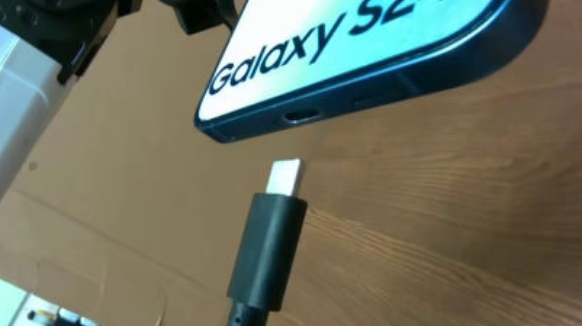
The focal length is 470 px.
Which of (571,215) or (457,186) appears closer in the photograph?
(571,215)

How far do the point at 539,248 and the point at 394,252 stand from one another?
0.185m

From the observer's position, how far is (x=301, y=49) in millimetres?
89

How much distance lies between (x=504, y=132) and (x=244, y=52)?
1.677 ft

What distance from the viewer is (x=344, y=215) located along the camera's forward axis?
736 millimetres

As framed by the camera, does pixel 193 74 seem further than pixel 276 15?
Yes

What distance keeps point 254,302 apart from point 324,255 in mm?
650

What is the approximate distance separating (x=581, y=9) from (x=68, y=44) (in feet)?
1.834

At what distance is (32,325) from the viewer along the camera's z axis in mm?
3158

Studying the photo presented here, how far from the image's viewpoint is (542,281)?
0.415 m

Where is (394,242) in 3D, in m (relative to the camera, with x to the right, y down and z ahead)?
(0.128, 0.101, 0.603)

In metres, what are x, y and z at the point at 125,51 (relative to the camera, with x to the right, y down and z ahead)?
(-0.291, -0.196, 0.817)

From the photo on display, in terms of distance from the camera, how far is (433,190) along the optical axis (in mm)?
598

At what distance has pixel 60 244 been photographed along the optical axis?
0.781 meters

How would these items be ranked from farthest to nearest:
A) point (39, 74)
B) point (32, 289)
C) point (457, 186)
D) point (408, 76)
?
point (32, 289) → point (457, 186) → point (39, 74) → point (408, 76)

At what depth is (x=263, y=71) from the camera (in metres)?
0.096

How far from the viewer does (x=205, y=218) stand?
0.876 metres

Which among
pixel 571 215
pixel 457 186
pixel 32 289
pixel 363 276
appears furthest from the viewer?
pixel 32 289

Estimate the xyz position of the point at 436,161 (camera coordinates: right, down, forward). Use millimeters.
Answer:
(183, -1, 624)

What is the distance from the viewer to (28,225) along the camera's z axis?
30.02 inches

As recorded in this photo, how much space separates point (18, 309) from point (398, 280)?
3.418 metres

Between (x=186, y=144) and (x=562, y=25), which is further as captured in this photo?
(x=186, y=144)

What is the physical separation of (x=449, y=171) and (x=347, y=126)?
1.070 ft
